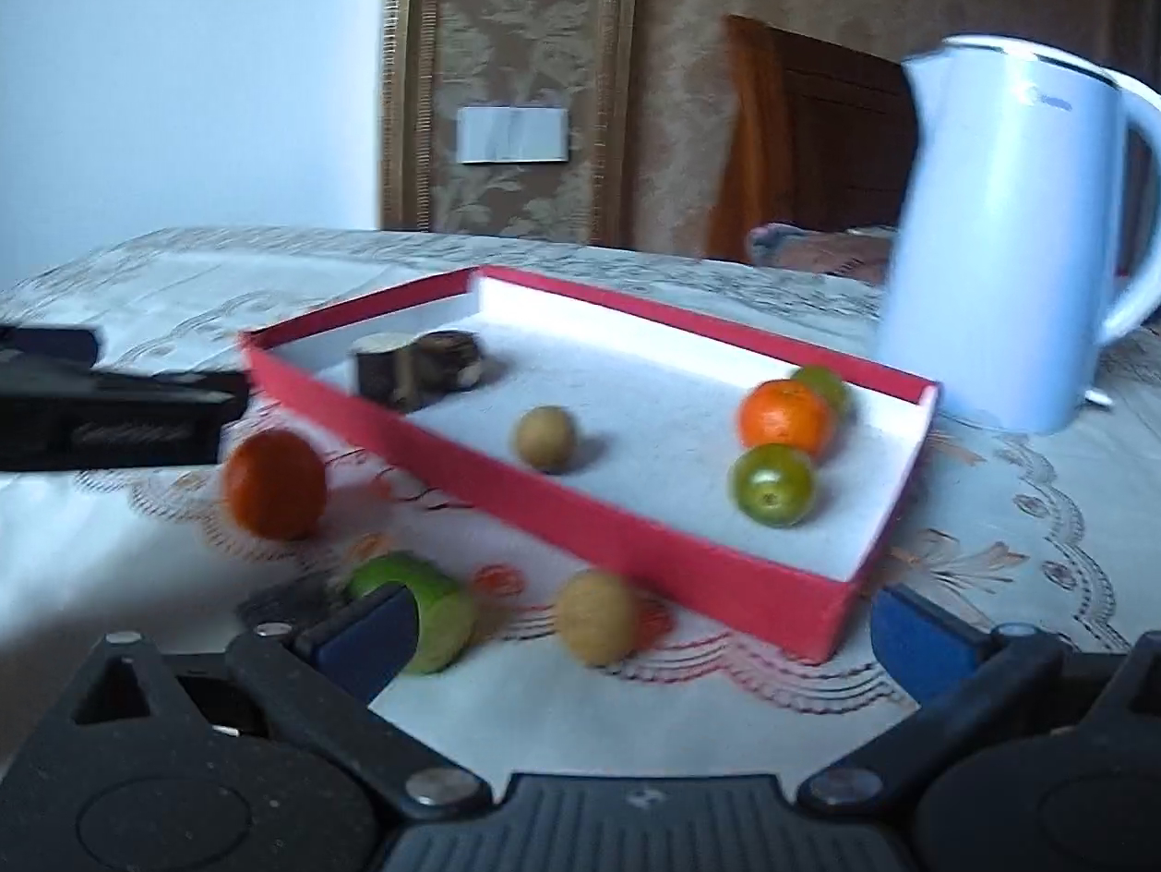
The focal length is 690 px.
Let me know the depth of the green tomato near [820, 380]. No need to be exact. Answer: I'd estimate 330 millimetres.
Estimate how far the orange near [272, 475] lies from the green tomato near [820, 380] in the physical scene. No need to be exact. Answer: Straight line: 248 millimetres.
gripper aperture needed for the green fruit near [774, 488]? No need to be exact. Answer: 33 millimetres wide.
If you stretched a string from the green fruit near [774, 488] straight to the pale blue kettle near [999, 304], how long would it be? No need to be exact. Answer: Just about 213 millimetres.
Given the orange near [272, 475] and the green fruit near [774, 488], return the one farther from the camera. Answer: The green fruit lies farther out.
